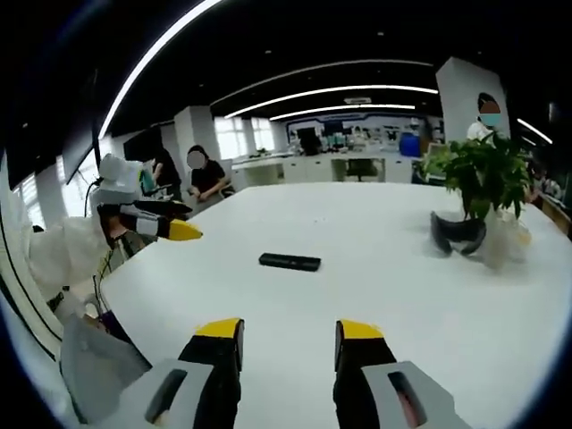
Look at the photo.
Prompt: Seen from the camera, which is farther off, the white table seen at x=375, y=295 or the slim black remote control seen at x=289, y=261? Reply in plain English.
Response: The slim black remote control.

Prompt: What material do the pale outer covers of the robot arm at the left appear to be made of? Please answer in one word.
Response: Plastic

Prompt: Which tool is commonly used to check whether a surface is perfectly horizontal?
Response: A spirit level

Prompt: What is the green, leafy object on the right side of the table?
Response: A plant

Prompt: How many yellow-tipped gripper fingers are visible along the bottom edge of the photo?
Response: Two fingers

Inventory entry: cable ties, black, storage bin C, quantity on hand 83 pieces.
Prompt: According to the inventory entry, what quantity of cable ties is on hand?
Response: 83 pieces

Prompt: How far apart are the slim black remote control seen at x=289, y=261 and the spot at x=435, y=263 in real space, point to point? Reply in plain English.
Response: approx 35.1 cm

